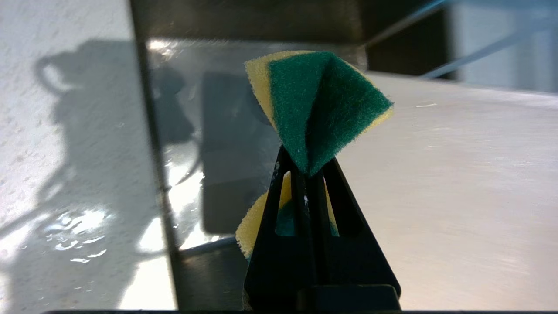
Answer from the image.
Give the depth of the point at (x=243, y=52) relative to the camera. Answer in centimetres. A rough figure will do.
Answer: approximately 58cm
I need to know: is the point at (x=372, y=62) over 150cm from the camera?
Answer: no
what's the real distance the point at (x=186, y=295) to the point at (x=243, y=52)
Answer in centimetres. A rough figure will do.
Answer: approximately 45cm
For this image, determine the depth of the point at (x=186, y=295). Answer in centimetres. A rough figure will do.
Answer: approximately 39cm
